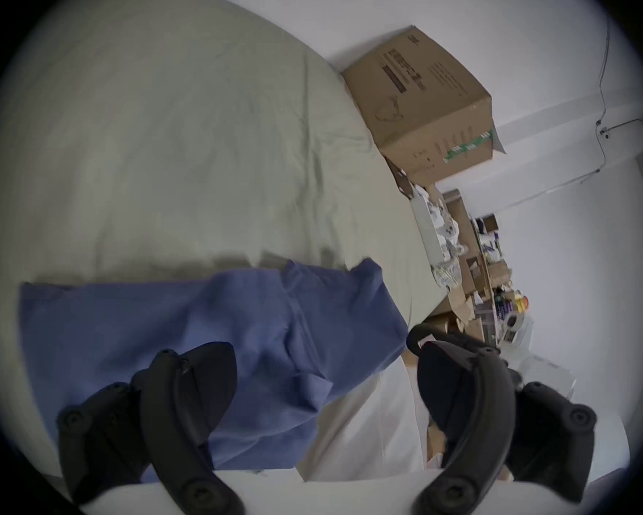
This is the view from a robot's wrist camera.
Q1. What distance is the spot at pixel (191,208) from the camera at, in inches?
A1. Around 6 inches

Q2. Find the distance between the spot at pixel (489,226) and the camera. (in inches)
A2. Around 82 inches

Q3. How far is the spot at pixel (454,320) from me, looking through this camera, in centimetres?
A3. Around 109 centimetres

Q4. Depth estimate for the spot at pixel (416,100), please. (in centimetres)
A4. Around 58 centimetres

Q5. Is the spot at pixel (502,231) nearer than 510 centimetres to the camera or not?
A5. Yes

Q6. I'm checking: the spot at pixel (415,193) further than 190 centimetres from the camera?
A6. No

